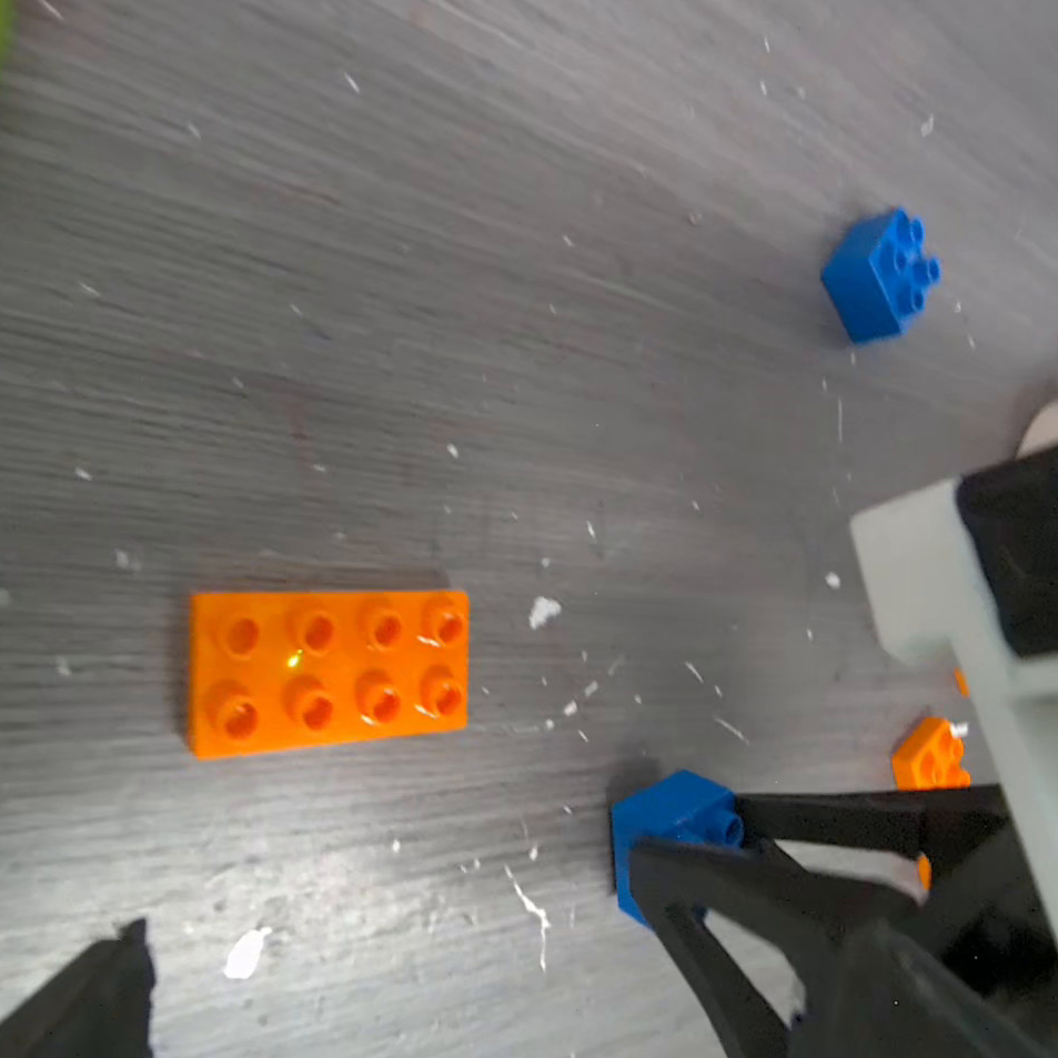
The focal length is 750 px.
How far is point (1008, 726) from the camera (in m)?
0.12
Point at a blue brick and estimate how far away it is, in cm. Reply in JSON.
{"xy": [882, 274], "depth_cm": 26.7}
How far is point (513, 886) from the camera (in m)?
0.20
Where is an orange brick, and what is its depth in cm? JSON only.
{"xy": [312, 667], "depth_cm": 16.1}
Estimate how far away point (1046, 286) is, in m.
0.39
